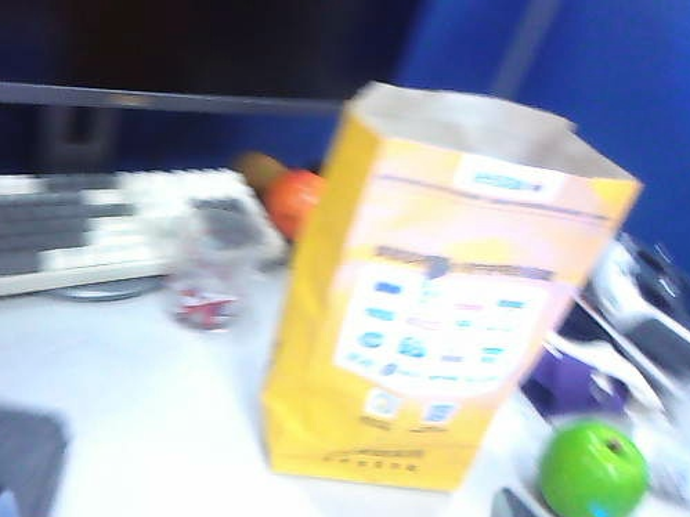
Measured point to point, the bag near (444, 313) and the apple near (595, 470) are 20.5 centimetres apart.
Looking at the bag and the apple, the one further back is the apple.
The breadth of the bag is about 16.7 centimetres.
